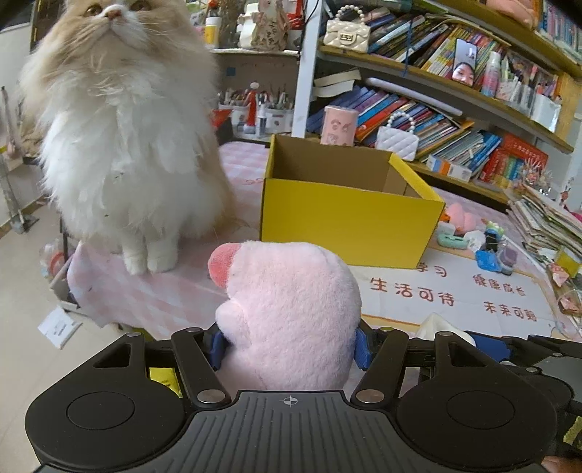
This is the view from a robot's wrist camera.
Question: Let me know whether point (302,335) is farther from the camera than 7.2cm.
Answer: yes

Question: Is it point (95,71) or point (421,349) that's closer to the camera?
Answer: point (421,349)

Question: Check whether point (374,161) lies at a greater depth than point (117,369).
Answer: yes

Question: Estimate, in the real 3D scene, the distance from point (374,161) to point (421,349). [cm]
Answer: 47

